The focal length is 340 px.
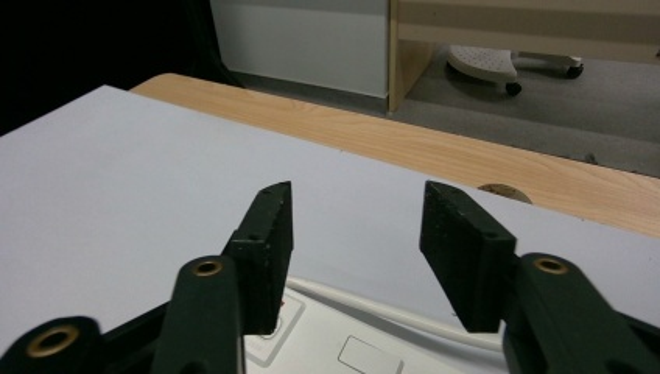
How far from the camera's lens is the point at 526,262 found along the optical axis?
67 mm

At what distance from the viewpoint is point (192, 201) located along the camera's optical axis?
29.8 cm

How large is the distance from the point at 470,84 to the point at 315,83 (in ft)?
2.553

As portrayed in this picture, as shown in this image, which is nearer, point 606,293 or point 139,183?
point 606,293

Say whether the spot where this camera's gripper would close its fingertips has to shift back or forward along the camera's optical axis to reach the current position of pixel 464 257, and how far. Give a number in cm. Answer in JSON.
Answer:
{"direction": "back", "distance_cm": 3.4}

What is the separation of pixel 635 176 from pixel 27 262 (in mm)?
515

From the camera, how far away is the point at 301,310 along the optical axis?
18.6 cm

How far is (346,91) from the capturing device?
1563 mm

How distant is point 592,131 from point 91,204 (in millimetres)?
1633

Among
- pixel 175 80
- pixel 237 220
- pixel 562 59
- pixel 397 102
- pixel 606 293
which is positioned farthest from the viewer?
pixel 562 59

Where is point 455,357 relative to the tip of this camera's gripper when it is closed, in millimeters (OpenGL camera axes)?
(55, -80, -57)

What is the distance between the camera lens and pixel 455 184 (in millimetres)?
282

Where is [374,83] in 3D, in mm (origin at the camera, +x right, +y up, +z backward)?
(197, 452, -1480)

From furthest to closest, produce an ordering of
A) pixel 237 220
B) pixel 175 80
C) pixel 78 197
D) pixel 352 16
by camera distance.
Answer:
pixel 352 16
pixel 175 80
pixel 78 197
pixel 237 220

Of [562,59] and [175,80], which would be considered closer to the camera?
[175,80]

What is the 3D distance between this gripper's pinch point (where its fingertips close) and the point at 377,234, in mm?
146

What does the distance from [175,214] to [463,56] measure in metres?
1.735

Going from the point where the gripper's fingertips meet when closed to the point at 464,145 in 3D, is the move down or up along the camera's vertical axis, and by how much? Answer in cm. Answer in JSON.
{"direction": "up", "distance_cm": 5.0}

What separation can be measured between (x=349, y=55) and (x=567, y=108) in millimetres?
974

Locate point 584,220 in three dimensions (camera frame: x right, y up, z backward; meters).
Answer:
(0.187, -0.025, -0.246)

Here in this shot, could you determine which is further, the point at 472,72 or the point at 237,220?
the point at 472,72

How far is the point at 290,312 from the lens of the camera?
0.185m

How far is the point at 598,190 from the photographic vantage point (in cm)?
29.1

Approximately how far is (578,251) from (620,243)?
0.101 ft

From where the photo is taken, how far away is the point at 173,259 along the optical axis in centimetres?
25.2

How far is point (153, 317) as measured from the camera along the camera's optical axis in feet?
0.216

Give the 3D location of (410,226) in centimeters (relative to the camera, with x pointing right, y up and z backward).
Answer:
(6.1, -3.0, -25.6)
